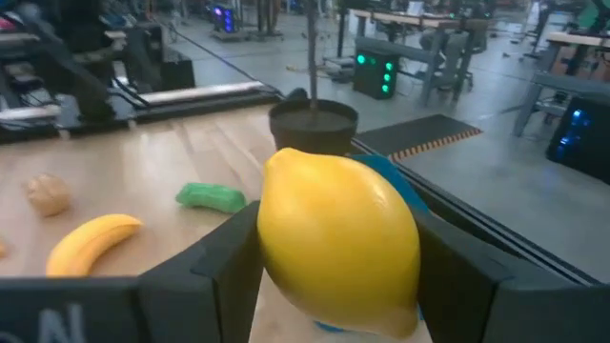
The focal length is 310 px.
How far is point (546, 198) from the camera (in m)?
1.973
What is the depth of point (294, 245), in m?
0.080
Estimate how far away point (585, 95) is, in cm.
230.2
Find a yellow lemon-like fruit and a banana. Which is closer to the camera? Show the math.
Yellow lemon-like fruit: pixel (337, 230), depth ~ 7.7 cm
Banana: pixel (107, 230), depth ~ 31.3 cm
Depths: 7.7 < 31.3
Closer to the camera: yellow lemon-like fruit
